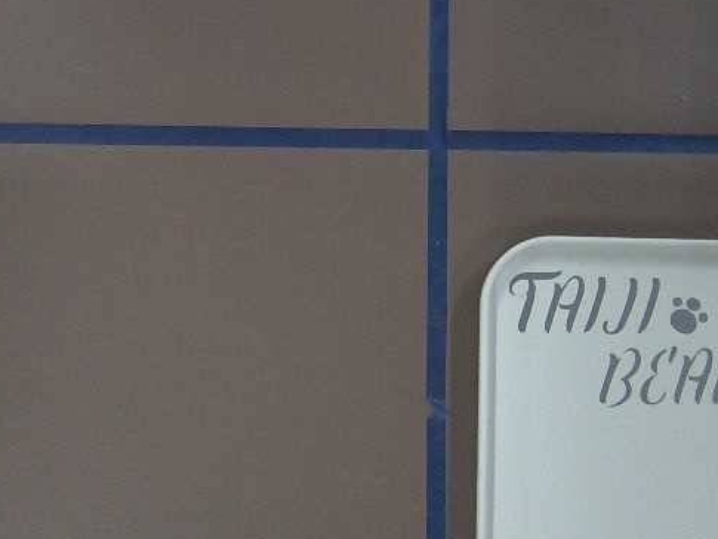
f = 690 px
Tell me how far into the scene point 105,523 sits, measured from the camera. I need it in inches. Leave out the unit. 13.1
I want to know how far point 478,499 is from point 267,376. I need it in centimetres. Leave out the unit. 12.3
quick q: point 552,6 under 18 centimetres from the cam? No
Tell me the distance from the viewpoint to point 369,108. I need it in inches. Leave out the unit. 13.8
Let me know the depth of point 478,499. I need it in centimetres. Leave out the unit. 34.8
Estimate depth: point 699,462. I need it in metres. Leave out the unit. 0.363
